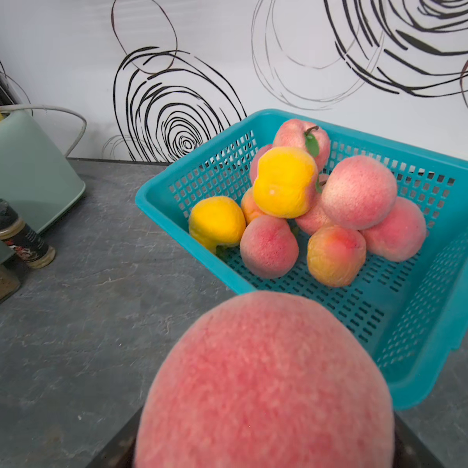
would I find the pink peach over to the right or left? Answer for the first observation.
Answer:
right
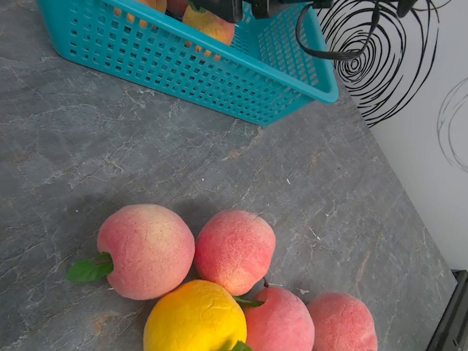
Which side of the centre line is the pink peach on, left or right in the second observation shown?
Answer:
left
